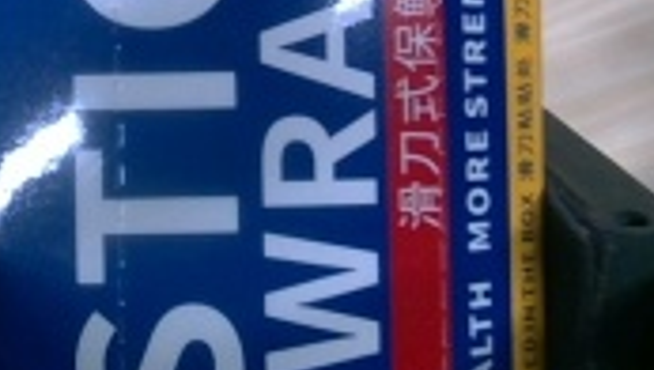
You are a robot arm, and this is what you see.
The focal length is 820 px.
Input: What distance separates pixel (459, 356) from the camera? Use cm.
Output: approx. 8.5 centimetres
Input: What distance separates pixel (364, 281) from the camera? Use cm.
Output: approx. 8.2 centimetres
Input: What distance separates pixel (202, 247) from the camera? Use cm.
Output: approx. 7.8 centimetres
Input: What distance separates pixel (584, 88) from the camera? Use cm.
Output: approx. 39.3 centimetres
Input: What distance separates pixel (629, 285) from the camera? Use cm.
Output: approx. 8.2 centimetres
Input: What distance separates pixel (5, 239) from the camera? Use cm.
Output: approx. 7.4 centimetres
